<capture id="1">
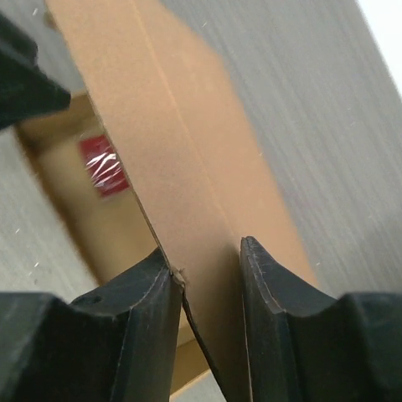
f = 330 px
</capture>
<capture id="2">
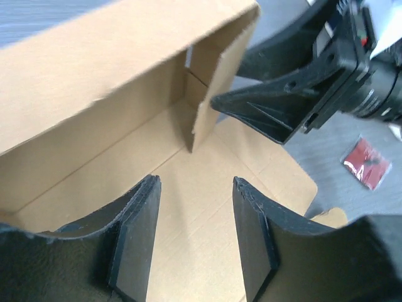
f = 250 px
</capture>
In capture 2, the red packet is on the right.
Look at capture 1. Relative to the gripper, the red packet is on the left.
